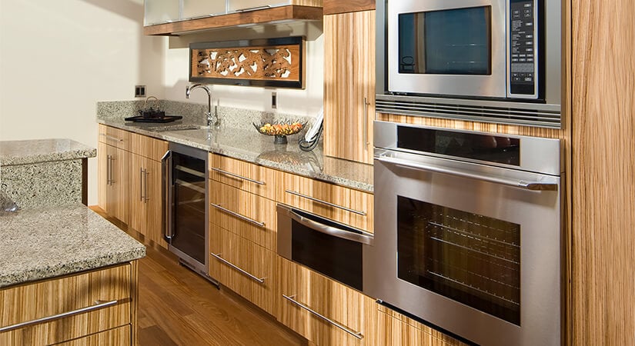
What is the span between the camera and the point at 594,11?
1571 mm

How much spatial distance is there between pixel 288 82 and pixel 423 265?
1.92 meters

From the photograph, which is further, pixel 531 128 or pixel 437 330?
pixel 437 330

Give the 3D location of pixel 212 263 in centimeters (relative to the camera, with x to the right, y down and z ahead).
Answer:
(-60, 52, 338)

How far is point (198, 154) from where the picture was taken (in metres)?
3.42

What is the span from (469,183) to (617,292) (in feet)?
1.72

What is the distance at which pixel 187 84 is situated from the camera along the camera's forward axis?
16.2 ft

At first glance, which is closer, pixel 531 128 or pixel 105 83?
pixel 531 128

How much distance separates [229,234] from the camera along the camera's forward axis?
3174 millimetres

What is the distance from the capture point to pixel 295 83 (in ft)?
12.0

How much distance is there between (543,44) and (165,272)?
9.24 feet

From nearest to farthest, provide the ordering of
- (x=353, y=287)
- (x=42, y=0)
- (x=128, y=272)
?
(x=128, y=272)
(x=353, y=287)
(x=42, y=0)

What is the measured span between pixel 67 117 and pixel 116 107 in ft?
1.34

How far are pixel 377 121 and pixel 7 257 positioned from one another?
1.36 m

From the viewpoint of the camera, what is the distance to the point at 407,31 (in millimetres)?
2111

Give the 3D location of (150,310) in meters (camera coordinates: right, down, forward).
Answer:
(-0.90, 0.74, 3.17)

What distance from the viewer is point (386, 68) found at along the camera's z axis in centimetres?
222

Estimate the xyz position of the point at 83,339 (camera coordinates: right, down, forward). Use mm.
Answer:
(-533, 380, 1343)

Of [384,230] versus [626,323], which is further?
[384,230]

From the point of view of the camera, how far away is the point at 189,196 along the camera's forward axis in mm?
3623

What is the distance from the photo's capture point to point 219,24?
3686 mm

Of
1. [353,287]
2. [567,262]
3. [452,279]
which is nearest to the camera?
[567,262]

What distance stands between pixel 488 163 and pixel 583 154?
290 millimetres
